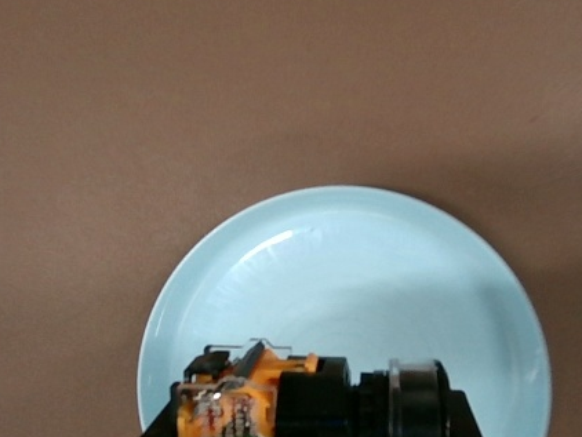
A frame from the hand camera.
1. How far from the point at (32,174) is the point at (134,131)? Give it in inches. No need to be exact.
2
2. Could you tell me how far apart the point at (217,410) and the point at (418,90) really are? Give it in inches. No need to be exact.
7
3. The point at (392,392) from the point at (377,320), distance? Give it in inches. No need to be exact.
5
4. Range to the point at (392,392)? Give it in inches. No need to be exact.
5
5. How far is the point at (271,217) from where the picture was taken? Give it in inches. No need to be exact.
10
6. At what distance from the camera does the point at (134,131) appear? Give it in inches. No need to be exact.
11
7. Of the point at (217,410) and the point at (418,90), which lies nearer to the camera?
point at (217,410)
